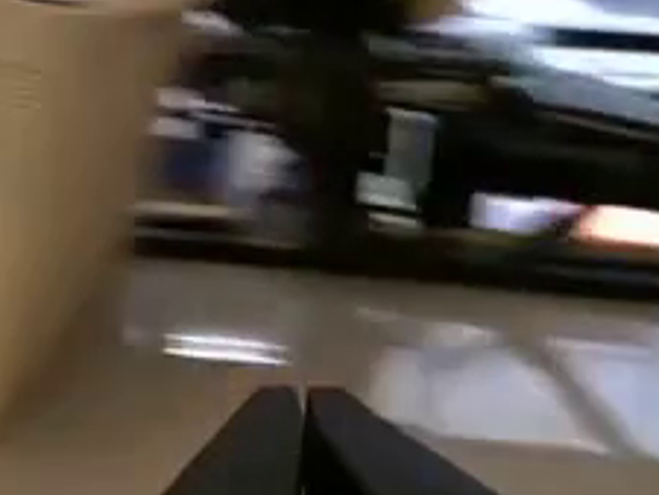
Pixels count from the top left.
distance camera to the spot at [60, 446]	0.442 m
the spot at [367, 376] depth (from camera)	0.553 m
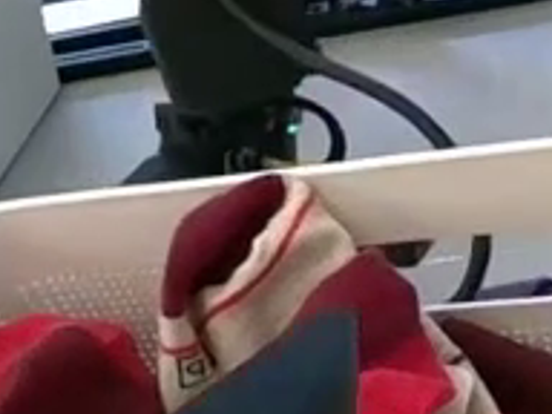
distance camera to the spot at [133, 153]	0.729 m
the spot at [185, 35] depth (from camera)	0.376 m
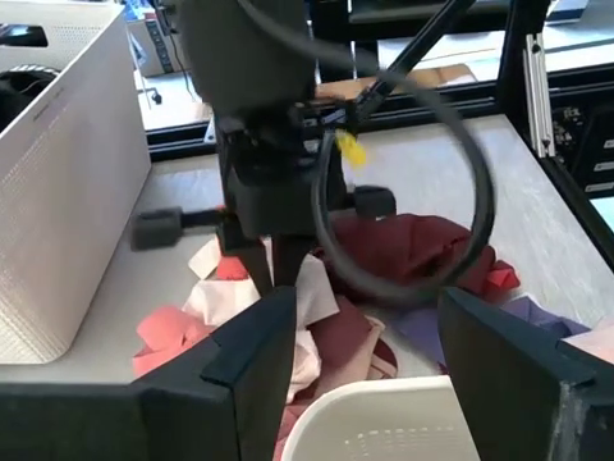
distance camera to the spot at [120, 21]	0.474 m
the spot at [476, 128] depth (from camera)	0.568 m
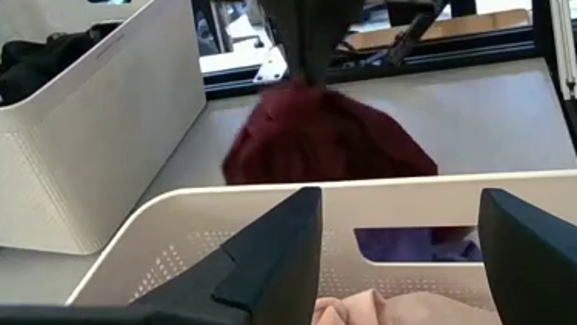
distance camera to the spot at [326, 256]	0.260 m
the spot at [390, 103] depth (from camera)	0.670 m
